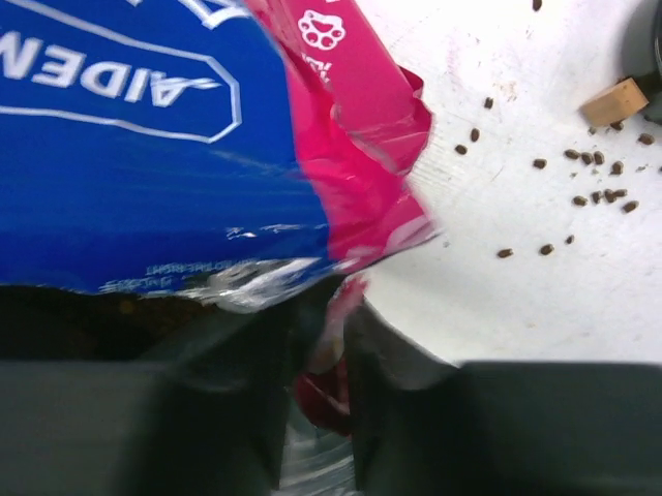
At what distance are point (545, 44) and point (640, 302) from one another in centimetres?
21.2

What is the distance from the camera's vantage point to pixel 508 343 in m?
0.33

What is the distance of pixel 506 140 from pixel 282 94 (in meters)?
0.28

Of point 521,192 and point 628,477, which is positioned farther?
point 521,192

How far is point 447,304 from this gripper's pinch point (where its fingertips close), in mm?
211

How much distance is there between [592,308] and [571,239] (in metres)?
0.06

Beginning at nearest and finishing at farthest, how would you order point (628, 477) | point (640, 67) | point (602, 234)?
point (628, 477)
point (640, 67)
point (602, 234)

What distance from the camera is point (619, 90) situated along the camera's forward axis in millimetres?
263

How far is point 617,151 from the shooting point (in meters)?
0.31

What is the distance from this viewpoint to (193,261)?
0.07 m

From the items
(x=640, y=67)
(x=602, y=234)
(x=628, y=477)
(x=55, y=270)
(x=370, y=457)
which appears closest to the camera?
(x=628, y=477)

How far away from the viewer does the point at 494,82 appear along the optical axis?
31.3 cm

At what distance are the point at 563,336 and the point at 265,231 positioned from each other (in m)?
0.33

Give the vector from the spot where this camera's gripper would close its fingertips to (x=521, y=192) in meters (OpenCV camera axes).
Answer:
(0.154, -0.061, 0.169)

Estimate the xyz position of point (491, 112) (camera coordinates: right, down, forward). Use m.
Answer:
(0.127, -0.105, 0.315)

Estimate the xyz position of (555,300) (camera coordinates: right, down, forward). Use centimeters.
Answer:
(18.1, 4.3, 32.2)

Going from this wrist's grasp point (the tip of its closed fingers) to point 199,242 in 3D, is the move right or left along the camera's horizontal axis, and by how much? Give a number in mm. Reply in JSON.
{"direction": "left", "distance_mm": 18}

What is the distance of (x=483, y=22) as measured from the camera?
310 mm

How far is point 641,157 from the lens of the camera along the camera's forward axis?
305mm

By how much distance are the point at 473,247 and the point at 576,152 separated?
106mm

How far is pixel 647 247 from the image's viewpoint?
310 mm

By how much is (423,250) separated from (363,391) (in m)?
0.25

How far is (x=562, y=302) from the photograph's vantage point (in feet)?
1.05

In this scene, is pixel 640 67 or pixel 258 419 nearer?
pixel 258 419

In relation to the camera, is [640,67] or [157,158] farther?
[640,67]

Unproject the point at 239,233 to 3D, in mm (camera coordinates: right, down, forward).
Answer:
(-15, -2, 70)

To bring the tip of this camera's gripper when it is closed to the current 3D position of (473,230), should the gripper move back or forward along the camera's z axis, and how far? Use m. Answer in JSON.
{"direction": "forward", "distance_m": 0.176}
